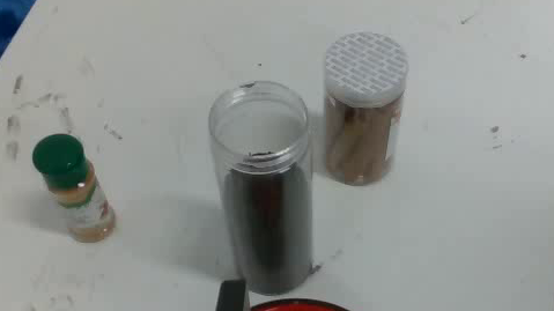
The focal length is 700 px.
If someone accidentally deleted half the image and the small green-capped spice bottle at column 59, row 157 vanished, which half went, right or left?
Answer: Left.
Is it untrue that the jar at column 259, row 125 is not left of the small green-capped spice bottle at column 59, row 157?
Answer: No.
